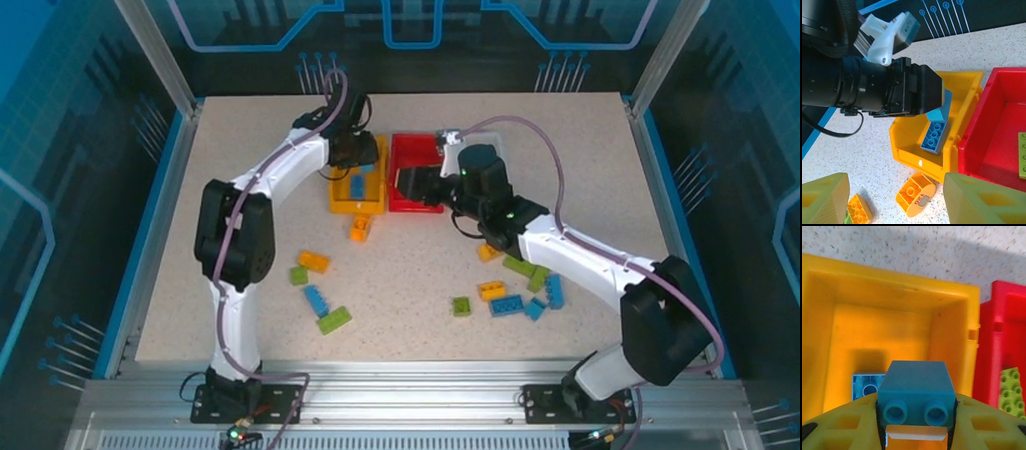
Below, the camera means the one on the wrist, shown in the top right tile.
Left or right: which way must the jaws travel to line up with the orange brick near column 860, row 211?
left

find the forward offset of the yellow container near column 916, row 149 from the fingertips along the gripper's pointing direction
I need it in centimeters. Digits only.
22.7

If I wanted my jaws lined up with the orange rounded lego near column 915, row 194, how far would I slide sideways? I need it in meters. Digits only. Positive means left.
-0.031

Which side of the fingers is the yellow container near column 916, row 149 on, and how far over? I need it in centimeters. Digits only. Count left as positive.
-4.3

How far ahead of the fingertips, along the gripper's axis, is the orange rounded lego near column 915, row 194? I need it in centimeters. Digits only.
12.6

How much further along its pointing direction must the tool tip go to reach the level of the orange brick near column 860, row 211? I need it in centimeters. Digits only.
15.3

